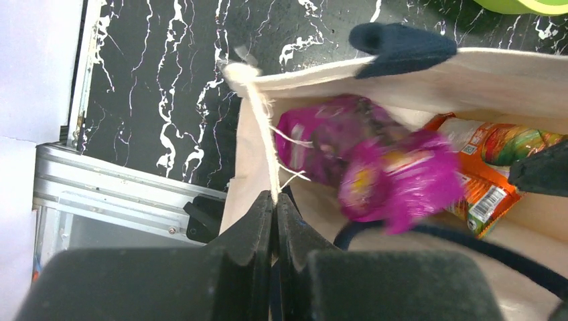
Measured from the camera, point (473, 61) is 14 cm away.
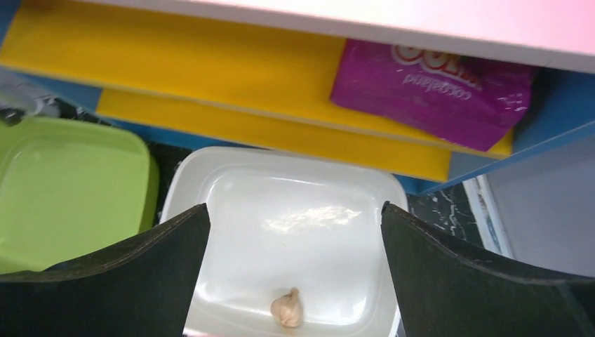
Measured from the camera, point (224, 175) is 54 cm away.
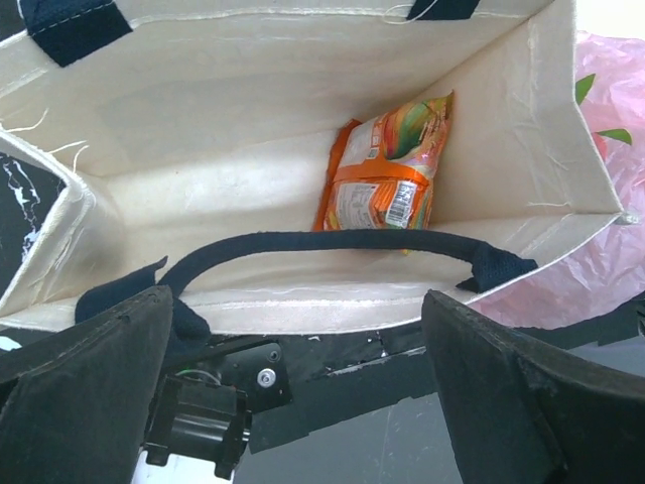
Measured from the camera, point (370, 378) is 49 cm away.
